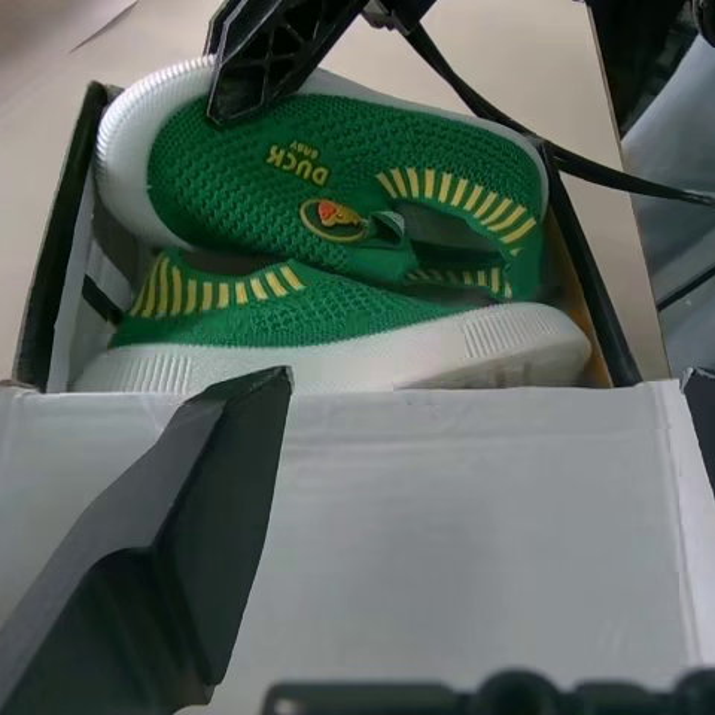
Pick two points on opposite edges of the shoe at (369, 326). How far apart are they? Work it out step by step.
Real size ≈ 14.6 cm
Edge pixels: (124, 320), (581, 332)
Apparent size = √((581 − 124)² + (332 − 320)²) = 457 px
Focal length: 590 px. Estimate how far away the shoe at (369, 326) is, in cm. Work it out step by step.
Depth = focal length × real size ÷ apparent size = 590 × 14.6 ÷ 457 = 18.8 cm
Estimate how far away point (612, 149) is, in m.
0.435
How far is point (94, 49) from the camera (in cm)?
35.4
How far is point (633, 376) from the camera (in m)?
0.190
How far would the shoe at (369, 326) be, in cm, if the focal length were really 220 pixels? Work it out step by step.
Depth = focal length × real size ÷ apparent size = 220 × 14.6 ÷ 457 = 7.0 cm
